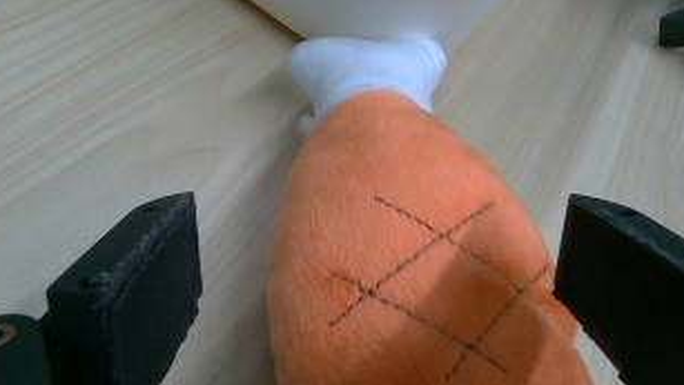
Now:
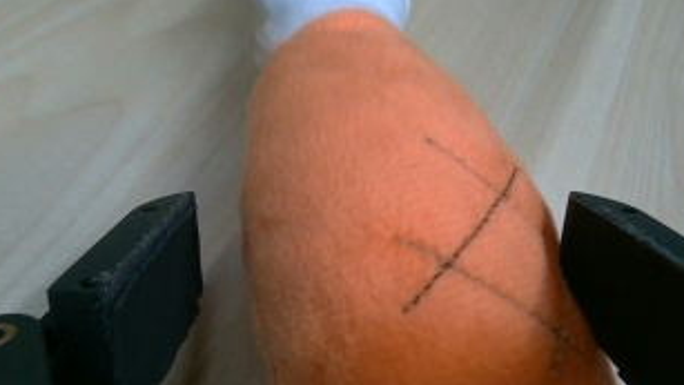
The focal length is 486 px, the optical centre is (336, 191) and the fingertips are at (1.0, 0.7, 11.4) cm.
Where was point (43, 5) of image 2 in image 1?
[159, 73]
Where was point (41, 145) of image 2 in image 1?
[156, 182]
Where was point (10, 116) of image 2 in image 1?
[134, 158]
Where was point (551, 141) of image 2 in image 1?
[559, 201]
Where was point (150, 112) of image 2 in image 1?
[235, 160]
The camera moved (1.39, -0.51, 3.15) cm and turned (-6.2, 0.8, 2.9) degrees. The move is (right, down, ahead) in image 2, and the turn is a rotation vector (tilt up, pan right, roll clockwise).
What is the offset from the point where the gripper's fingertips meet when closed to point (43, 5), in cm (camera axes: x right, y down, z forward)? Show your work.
In image 1: (159, 73)
Lens distortion: small
Without the rotation = (159, 73) rotated by (6.2, -0.8, -2.9) degrees = (138, 25)
Parallax in x = 138 - 43 = 95 px
Pixels from centre = 138 - 336 = -198 px
Depth = (focal length * move right - pixels from centre * move ahead) / parallax = (486 * 1.39 - (-198) * 3.15) / 95 = (675.54 - (-623.7)) / 95 = 1299.24 / 95 = 13.7 cm
Right of the camera ≈ -8.4 cm
Down from the camera ≈ -5.3 cm
Offset = (right, down, depth) - fingertips = (-8.4, -5.3, 13.7) - (1.0, 0.7, 11.4) = (-9.4, -6.0, 2.3) cm
Is that point where the fingertips would close? no
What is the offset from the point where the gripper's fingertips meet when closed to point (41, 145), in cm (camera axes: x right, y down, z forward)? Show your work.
In image 1: (156, 182)
Lens distortion: small
Without the rotation = (156, 182) rotated by (6.2, -0.8, -2.9) degrees = (145, 138)
Parallax in x = 145 - 41 = 104 px
Pixels from centre = 145 - 336 = -191 px
Depth = (focal length * move right - pixels from centre * move ahead) / parallax = (486 * 1.39 - (-191) * 3.15) / 104 = (675.54 - (-601.65)) / 104 = 1277.19 / 104 = 12.3 cm
Right of the camera = (x - centre x) * depth / focal length = (41 - 336) * 12.3 / 486 = -7.5 cm
Down from the camera = (y - centre y) * depth / focal length = (145 - 191) * 12.3 / 486 = -1.2 cm
Offset = (right, down, depth) - fingertips = (-7.5, -1.2, 12.3) - (1.0, 0.7, 11.4) = (-8.5, -1.9, 0.9) cm
Is that point where the fingertips would close? no
